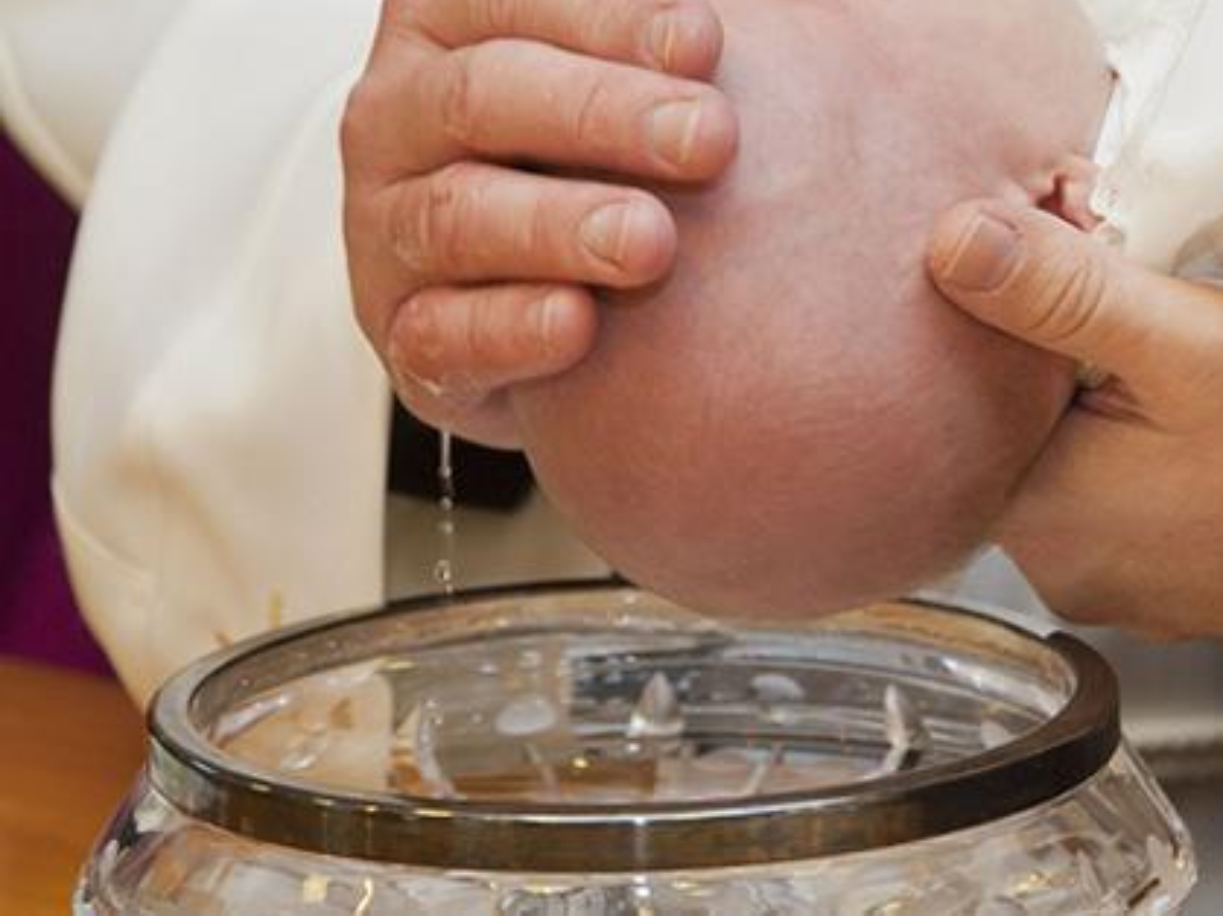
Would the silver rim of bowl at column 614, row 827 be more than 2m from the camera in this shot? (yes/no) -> no
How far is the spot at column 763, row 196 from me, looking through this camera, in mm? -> 925mm
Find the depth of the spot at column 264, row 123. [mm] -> 1199mm
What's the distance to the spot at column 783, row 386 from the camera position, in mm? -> 922mm
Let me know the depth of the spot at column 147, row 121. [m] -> 1.202m
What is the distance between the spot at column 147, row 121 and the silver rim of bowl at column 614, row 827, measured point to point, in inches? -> 17.8in
